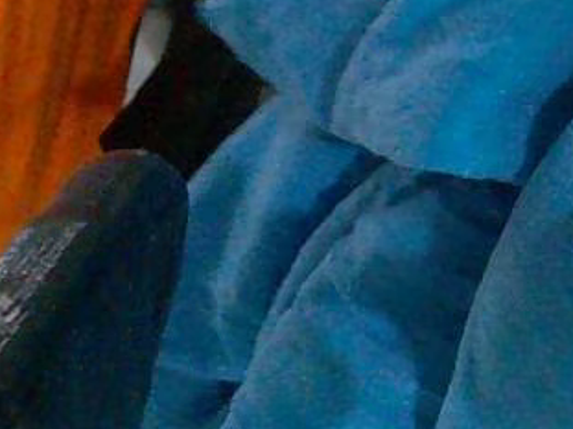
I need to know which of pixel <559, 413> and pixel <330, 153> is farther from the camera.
pixel <330, 153>
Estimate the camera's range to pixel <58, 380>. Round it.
about 0.07 m
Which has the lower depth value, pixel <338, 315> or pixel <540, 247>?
pixel <540, 247>
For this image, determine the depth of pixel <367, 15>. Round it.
about 0.14 m
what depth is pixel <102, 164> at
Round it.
about 0.10 m
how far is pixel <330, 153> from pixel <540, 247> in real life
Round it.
about 0.06 m
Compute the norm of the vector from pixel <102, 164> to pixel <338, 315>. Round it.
about 0.06 m
